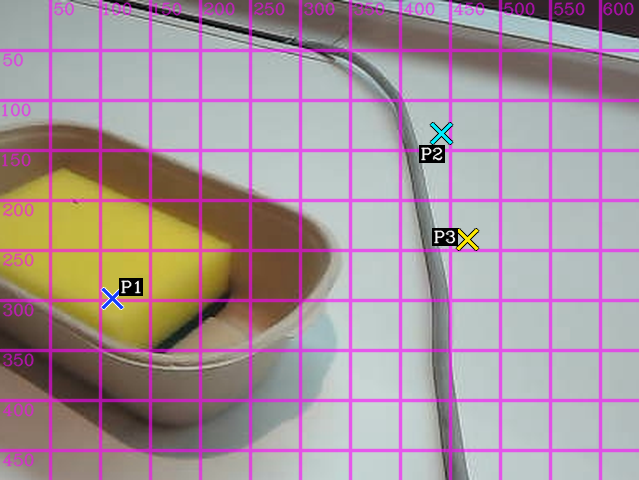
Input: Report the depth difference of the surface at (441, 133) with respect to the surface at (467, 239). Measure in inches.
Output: 4.2 inches
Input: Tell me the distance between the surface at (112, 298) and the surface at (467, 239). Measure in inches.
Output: 8.0 inches
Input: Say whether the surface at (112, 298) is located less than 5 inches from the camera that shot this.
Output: nope
